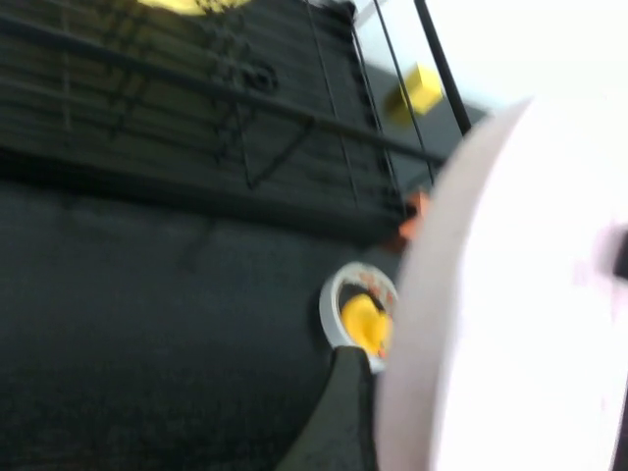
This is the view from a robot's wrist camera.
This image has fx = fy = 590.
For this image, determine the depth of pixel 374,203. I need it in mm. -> 647
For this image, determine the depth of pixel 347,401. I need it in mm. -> 88
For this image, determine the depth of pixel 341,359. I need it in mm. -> 103
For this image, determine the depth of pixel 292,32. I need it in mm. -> 727
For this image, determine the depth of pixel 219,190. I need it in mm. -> 517
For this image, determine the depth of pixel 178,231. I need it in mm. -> 490
